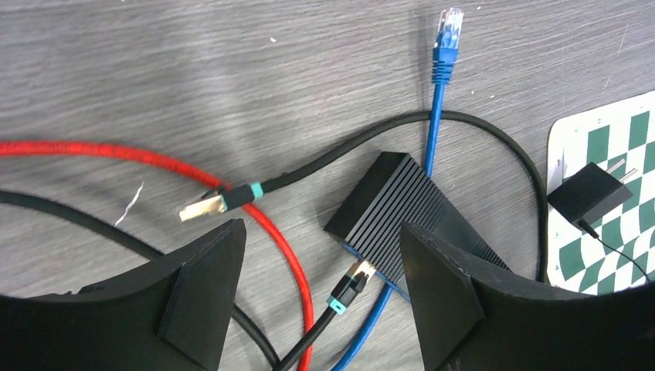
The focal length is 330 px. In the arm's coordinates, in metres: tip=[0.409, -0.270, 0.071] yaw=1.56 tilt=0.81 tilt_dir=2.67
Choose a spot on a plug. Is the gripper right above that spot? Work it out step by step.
Plug: at (588, 196)
Going straight down, the gripper lands at: (280, 202)
Offset right in the image ≈ 0.268 m
Offset up in the image ≈ -0.013 m
Image right, in the arm's axes = (cos(yaw), sin(yaw)) = (cos(1.56), sin(1.56)) = (0.011, 1.000)
Image up, in the arm's axes = (-sin(yaw), cos(yaw)) = (-1.000, 0.011)
Move = offset right × image right + offset up × image up = 0.268 × (0.011, 1.000) + (-0.013) × (-1.000, 0.011) = (0.016, 0.268) m
Target = tip + move = (0.409, -0.270) + (0.016, 0.268) = (0.425, -0.002) m
Distance to move = √(0.016² + 0.268²) = 0.268 m
Lined up (within 0.02 m)? 0.268 ≥ 0.02, so no
